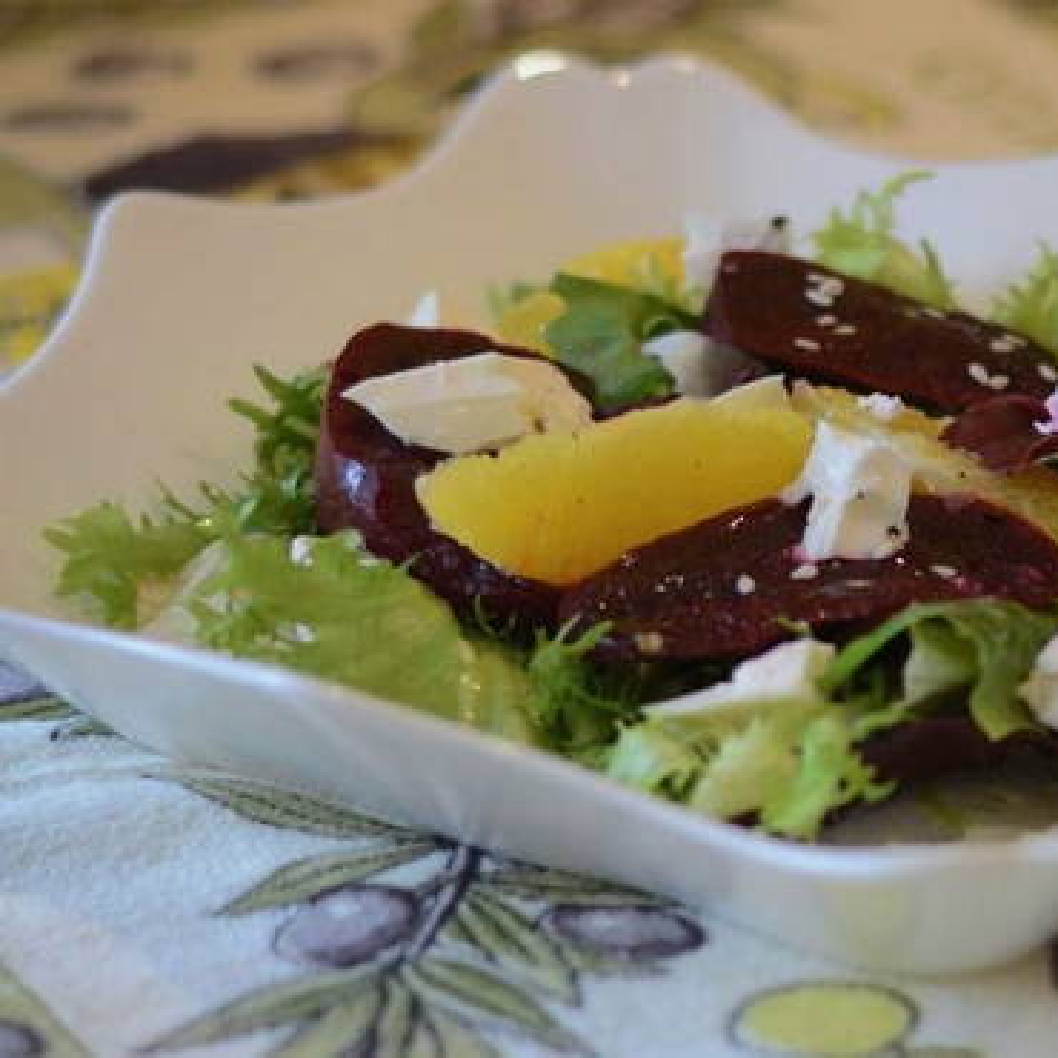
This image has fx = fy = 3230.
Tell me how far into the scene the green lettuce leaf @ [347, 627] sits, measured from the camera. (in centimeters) 44.5
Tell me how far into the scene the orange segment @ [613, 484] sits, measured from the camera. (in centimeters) 45.7
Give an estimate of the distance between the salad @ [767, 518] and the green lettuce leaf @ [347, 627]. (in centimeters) 6.0
